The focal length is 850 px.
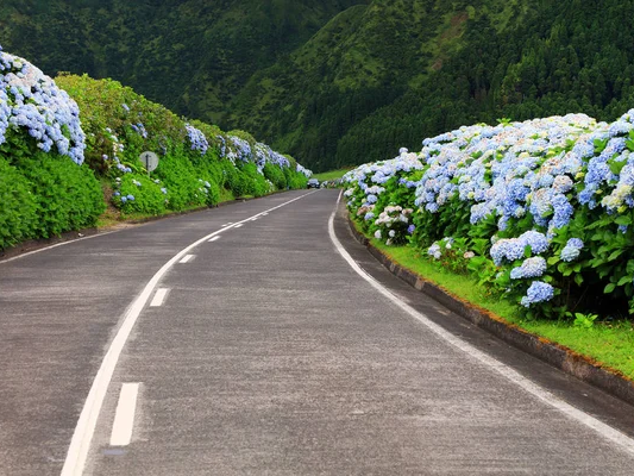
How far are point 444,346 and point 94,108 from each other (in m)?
27.7

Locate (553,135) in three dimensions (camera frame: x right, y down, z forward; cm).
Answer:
(336, -146, 1206)

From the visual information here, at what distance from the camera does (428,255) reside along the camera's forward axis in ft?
51.2

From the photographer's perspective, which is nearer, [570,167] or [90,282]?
[570,167]

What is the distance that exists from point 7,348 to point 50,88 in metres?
16.4

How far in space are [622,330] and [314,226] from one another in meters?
19.7

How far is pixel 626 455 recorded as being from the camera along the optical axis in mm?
5365

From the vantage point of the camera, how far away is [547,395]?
22.4 ft

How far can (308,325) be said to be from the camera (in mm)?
9698

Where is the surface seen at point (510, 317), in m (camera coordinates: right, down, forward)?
(2.22, 0.91, 9.72)

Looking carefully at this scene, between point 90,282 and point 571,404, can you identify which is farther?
point 90,282

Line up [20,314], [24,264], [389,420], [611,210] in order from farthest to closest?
[24,264]
[20,314]
[611,210]
[389,420]

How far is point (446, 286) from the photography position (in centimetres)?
1252

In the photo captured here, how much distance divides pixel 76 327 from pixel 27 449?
4225mm

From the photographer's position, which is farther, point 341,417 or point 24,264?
point 24,264

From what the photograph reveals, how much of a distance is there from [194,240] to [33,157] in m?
4.35

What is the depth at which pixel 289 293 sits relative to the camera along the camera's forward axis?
1230 centimetres

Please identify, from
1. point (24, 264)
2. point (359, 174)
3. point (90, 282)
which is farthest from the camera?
point (359, 174)

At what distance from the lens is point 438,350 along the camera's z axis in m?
8.52

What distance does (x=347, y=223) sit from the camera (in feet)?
99.5

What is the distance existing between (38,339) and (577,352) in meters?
5.31

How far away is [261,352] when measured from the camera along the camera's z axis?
322 inches

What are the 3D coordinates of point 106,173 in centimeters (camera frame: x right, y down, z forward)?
(-788, -243, 3205)
